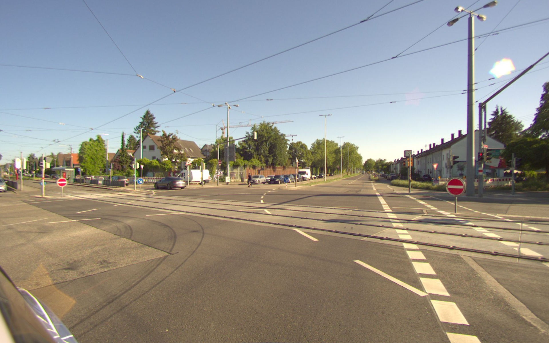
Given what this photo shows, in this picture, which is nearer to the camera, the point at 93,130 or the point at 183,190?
the point at 93,130

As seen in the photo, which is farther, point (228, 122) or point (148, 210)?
point (228, 122)

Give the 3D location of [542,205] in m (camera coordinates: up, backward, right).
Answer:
(-1.58, -13.26, 12.64)

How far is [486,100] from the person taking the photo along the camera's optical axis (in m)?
17.6

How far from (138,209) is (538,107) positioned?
75.6 metres

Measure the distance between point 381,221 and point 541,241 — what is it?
11.7 ft

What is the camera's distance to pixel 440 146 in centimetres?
6514

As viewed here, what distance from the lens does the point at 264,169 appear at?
206 feet

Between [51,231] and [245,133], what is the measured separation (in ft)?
210

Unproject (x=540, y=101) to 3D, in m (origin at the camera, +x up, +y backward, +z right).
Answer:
(12.82, -54.46, 51.61)

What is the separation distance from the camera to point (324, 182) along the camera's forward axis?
5275 centimetres

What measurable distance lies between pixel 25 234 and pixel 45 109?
1411 centimetres

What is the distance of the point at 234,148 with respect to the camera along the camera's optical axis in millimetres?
44723

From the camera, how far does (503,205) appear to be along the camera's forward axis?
13.4 metres

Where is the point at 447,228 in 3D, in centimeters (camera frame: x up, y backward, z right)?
(-147, -739, 460)

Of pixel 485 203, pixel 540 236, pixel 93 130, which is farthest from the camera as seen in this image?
pixel 93 130

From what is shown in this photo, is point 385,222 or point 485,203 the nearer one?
point 385,222

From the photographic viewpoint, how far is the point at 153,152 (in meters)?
72.3

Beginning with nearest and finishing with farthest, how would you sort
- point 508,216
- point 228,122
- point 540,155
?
1. point 508,216
2. point 540,155
3. point 228,122

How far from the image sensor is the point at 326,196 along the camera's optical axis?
64.6 ft

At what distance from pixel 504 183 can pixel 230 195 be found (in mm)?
31403

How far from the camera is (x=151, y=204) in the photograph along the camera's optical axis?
51.9 ft

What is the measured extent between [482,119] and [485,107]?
80 centimetres
